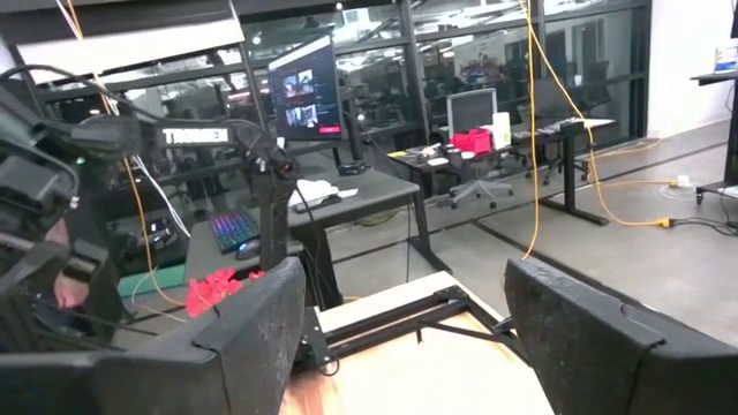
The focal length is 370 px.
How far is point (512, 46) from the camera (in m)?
4.002
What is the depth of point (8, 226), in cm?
36.8
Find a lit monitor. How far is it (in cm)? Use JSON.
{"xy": [302, 89], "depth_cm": 129.9}
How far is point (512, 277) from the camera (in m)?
0.102
